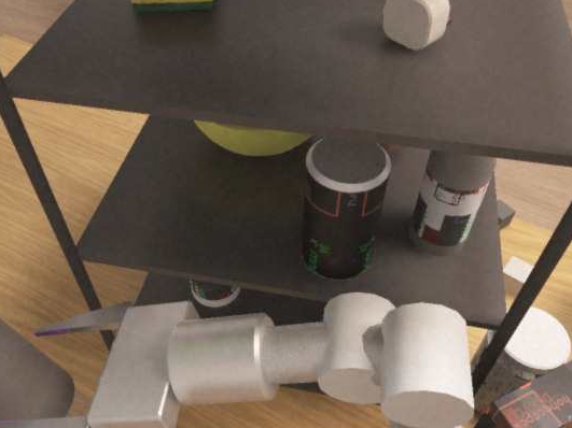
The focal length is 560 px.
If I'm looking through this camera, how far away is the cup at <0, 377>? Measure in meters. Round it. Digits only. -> 0.45
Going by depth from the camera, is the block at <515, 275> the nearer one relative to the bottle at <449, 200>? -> nope
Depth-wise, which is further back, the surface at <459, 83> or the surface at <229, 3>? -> surface at <229, 3>
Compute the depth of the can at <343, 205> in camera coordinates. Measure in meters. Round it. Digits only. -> 0.43
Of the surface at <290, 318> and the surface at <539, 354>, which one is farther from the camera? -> surface at <290, 318>
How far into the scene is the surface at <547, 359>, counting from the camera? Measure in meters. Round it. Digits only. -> 0.54
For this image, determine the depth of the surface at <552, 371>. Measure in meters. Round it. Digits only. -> 0.46
